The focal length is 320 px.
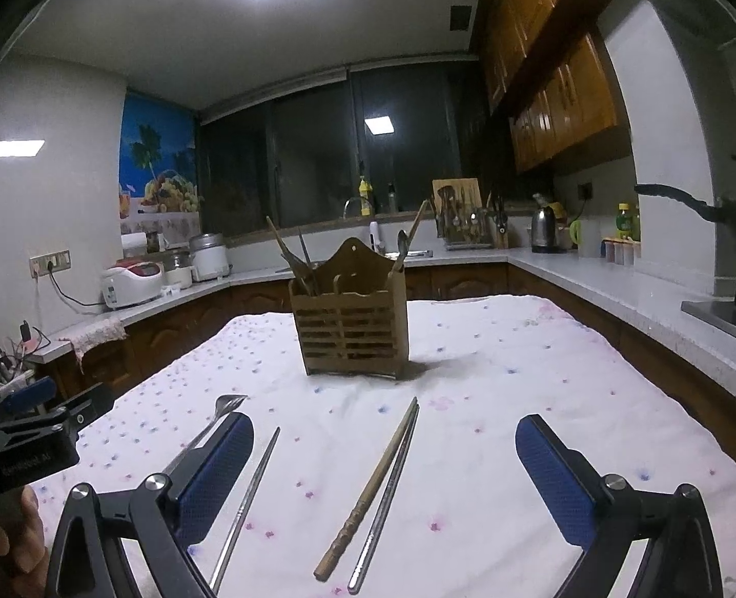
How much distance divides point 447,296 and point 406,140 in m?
1.17

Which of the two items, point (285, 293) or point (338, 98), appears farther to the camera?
point (338, 98)

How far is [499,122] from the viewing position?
1.74 meters

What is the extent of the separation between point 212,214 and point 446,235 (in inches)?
69.39

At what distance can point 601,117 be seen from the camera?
0.67 metres

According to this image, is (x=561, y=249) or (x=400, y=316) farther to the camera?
(x=561, y=249)

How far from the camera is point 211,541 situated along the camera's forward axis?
154 millimetres

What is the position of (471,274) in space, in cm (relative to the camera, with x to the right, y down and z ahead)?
(45.7, -11.1, 134.6)

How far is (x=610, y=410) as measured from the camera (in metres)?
0.23

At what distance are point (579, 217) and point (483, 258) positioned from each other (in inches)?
29.63

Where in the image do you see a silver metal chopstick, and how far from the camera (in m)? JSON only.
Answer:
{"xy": [388, 495], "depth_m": 0.199}

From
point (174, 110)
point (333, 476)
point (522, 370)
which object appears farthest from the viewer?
point (174, 110)

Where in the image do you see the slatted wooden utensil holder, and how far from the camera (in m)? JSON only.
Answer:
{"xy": [350, 331], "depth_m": 0.403}

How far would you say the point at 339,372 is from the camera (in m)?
0.42

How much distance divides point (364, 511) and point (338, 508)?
0.066ft

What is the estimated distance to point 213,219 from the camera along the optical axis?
7.266 ft

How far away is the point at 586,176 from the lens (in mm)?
1284

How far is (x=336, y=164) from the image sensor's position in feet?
6.58

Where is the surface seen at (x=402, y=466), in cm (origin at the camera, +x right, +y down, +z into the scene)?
(2.7, 13.6, 22.9)
